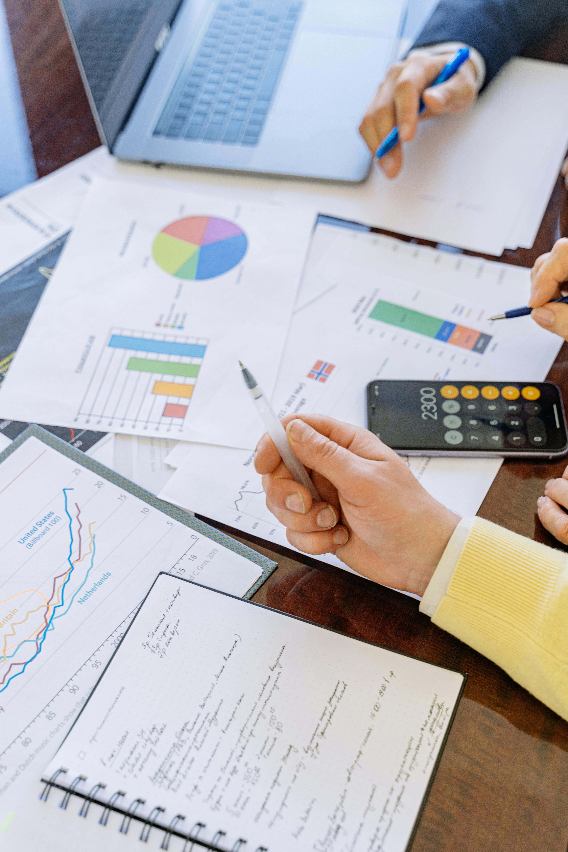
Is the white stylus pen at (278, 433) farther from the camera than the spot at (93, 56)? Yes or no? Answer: no
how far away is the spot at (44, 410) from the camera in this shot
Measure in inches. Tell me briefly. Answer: Looking through the camera, the spot at (44, 410) is about 25.6 inches away.
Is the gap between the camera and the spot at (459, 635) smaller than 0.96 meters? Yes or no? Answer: yes
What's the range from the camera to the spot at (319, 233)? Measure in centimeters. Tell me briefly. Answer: Measured from the camera, the spot at (319, 233) is 75.3 centimeters away.
